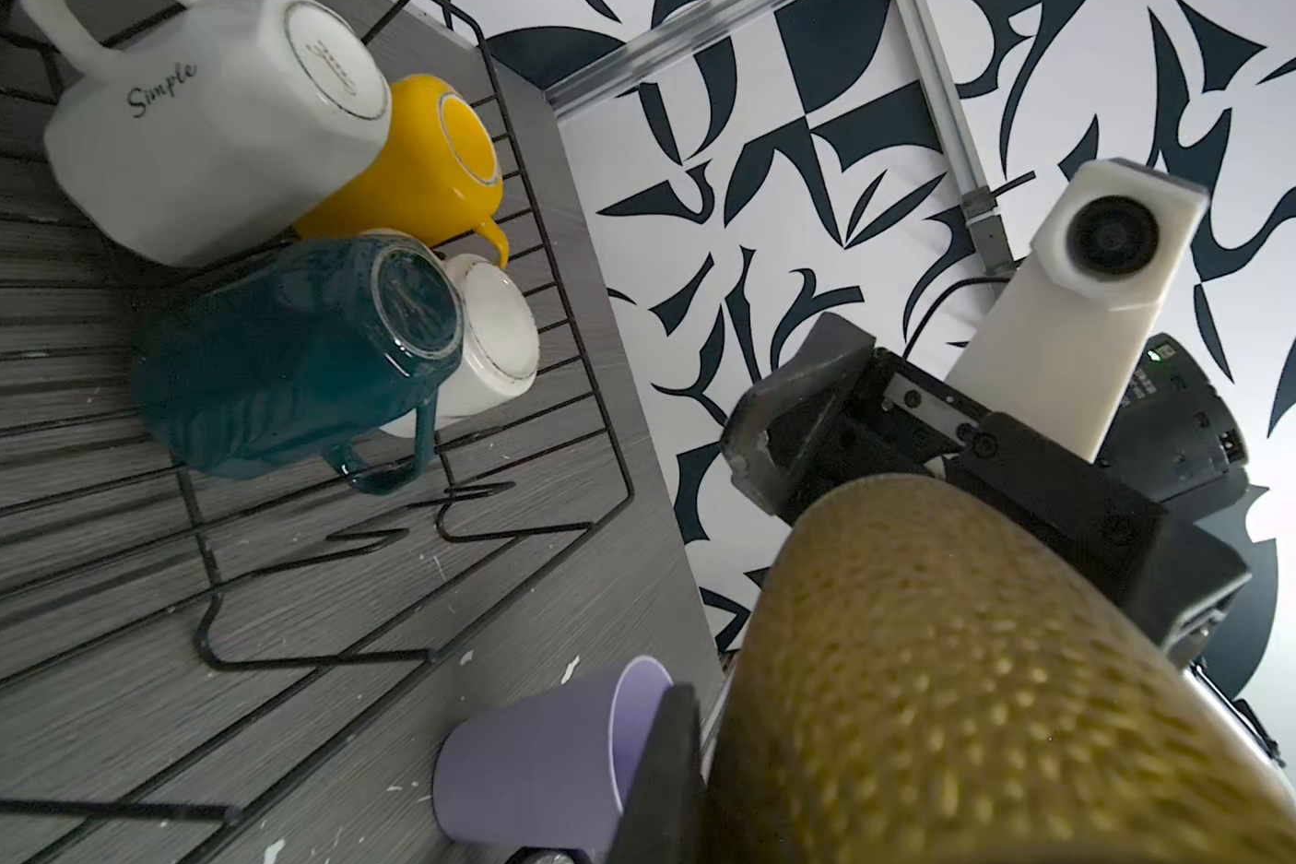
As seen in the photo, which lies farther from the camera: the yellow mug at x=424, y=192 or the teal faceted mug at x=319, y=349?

I think the yellow mug.

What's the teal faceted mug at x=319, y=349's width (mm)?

Around 129 mm, I'd say.

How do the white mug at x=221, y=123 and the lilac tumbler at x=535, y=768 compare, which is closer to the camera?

The white mug.

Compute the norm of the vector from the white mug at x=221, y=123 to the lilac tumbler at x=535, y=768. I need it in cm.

Approximately 31.3 cm.

